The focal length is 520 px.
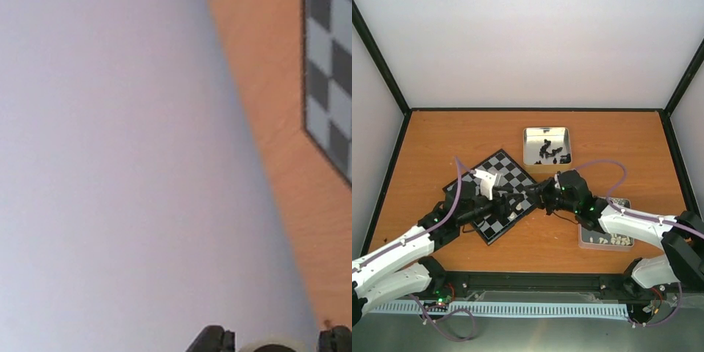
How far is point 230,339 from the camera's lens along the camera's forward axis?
8.2 centimetres

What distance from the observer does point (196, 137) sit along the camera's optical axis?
2.259 feet

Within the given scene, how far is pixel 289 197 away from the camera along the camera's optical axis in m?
0.57

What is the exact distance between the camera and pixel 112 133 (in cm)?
68.7

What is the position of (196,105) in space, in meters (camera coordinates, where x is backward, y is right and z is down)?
(-0.695, 0.028, -0.093)

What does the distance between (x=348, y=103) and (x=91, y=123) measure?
426mm

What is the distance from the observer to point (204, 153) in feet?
2.25

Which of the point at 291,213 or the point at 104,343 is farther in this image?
the point at 104,343

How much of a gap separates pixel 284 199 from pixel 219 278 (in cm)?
14.5

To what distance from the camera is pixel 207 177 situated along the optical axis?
681 millimetres

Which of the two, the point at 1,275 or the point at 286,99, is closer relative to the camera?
the point at 286,99

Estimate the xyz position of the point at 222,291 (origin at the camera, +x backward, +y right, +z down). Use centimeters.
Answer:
(-66.2, 6.0, 14.7)

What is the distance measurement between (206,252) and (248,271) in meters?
0.06

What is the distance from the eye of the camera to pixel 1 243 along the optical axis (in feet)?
2.18

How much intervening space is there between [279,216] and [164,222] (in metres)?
0.15

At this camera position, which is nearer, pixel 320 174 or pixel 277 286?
pixel 320 174

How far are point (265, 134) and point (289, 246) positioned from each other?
169 millimetres

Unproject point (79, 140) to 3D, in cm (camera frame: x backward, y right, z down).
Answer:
(-68.5, -11.8, -4.5)

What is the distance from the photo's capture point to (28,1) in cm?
71.0

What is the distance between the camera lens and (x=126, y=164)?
0.68 metres

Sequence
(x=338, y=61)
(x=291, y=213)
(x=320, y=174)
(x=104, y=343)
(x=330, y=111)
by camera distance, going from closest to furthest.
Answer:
(x=338, y=61), (x=330, y=111), (x=320, y=174), (x=291, y=213), (x=104, y=343)

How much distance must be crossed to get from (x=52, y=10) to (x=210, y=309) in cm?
43.5

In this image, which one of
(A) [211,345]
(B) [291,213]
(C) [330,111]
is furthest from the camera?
(B) [291,213]
